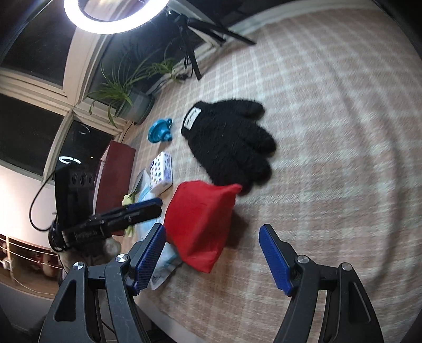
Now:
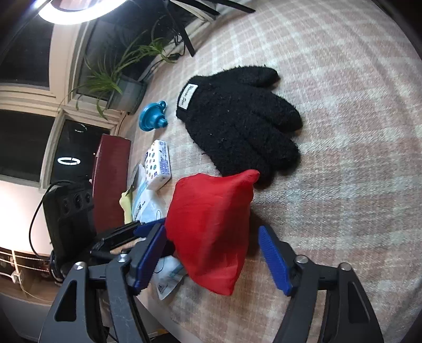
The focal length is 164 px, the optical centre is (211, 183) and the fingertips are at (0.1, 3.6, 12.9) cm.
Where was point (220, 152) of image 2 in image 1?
[213, 166]
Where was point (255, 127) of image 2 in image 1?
[240, 148]
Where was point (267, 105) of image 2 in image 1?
[250, 133]
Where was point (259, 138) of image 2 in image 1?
[242, 157]
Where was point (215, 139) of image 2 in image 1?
[211, 156]
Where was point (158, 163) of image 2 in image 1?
[163, 171]
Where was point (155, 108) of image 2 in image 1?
[163, 124]
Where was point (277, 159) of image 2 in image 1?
[254, 173]
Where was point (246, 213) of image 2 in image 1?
[229, 212]
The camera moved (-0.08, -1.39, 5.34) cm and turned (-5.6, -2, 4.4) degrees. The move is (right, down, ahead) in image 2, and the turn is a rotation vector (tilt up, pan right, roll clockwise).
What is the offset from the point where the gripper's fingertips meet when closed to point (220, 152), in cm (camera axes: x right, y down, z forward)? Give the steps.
In image 1: (213, 166)
Lens distortion: small
With the camera's turn undone = (213, 166) rotated by (5.6, 2, -4.4) degrees = (217, 149)
Shift in x = 217 - 220 = -3 px, too small to triangulate
Depth ≈ 16.8 cm
Right of the camera = (x - centre x) · depth / focal length = (220 - 211) · 16.8 / 164 = 0.9 cm
Down from the camera = (y - centre y) · depth / focal length = (152 - 183) · 16.8 / 164 = -3.2 cm
Offset = (right, down, depth) - fingertips = (0.9, -3.2, 16.8) - (0.1, 3.6, 12.9) = (0.8, -6.8, 3.9) cm
Between the fingers? no
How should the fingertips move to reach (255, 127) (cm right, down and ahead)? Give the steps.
In image 1: (240, 148)
Lens distortion: too large to triangulate
Depth ≈ 13.8 cm
Right of the camera ≈ 4.0 cm
Down from the camera ≈ -5.1 cm
Offset = (right, down, depth) - fingertips = (4.0, -5.1, 13.8) - (0.1, 3.6, 12.9) = (3.9, -8.7, 0.9) cm
Between the fingers? no
